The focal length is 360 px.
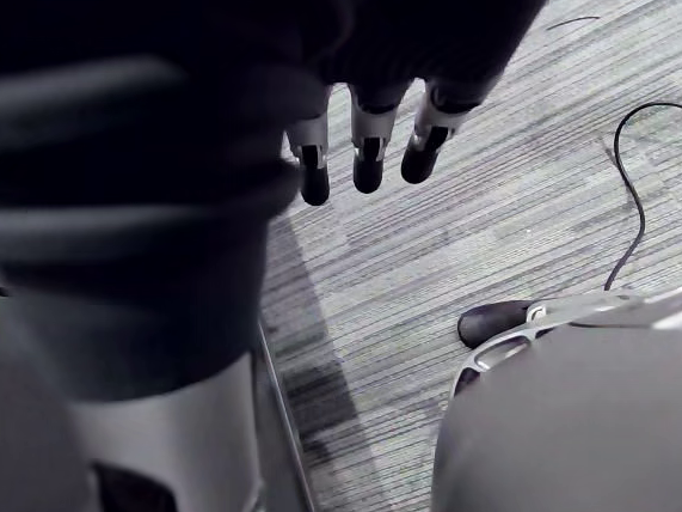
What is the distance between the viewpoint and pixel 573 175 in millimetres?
591

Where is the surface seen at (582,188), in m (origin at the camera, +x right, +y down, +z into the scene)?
(0.376, -0.105, 0.584)

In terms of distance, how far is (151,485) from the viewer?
0.066 m

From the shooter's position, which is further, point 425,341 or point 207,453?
point 425,341

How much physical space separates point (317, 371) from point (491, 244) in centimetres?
35.6

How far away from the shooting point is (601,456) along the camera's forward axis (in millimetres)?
118

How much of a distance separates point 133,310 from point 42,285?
0.038 feet

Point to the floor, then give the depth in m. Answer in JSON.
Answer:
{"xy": [475, 188], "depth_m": 0.622}

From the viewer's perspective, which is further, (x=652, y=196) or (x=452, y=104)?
(x=652, y=196)

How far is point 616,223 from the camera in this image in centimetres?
56.1

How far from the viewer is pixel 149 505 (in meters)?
0.067

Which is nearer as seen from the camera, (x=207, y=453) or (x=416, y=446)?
(x=207, y=453)

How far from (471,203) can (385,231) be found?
0.149m

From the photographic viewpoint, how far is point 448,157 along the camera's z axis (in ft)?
2.120

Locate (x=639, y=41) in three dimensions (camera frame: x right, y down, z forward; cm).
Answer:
(49.0, -35.3, 61.3)

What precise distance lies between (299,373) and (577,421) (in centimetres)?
53.0

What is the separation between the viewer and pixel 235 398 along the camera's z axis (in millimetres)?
69

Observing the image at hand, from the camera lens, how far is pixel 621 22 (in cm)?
62.7
